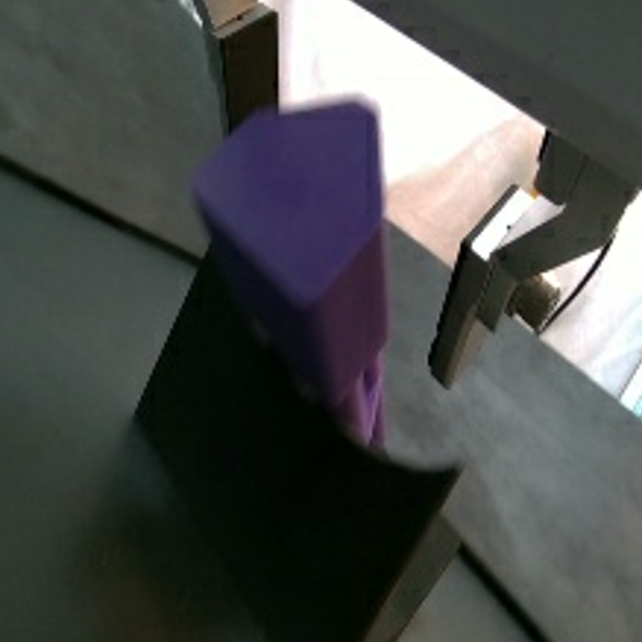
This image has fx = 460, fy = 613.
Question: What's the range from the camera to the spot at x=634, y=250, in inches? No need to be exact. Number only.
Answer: 20

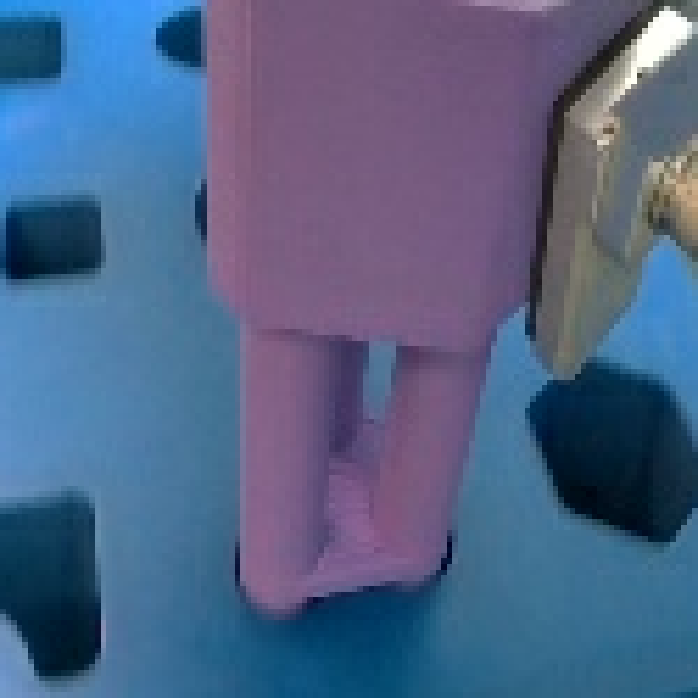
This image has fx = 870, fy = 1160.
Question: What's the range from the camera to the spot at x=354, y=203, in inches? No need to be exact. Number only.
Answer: 4

